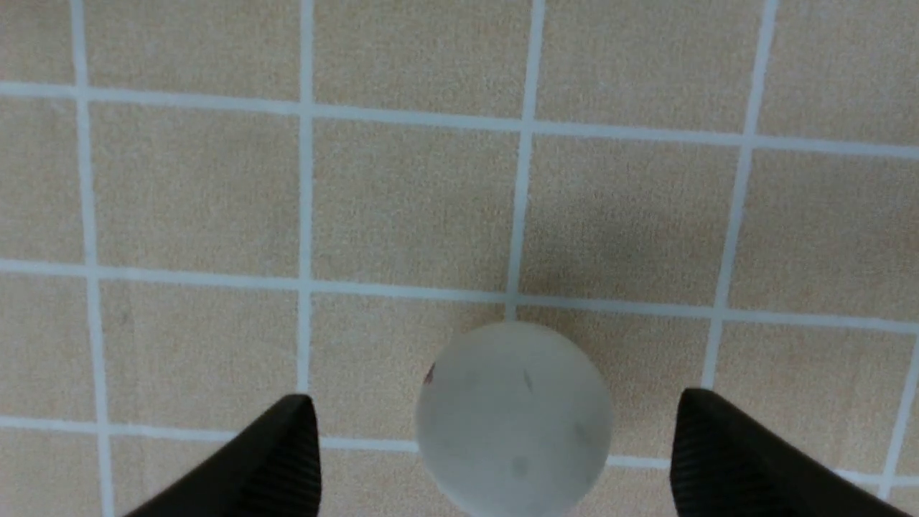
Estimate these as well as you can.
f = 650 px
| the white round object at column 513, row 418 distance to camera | 11.6 centimetres |
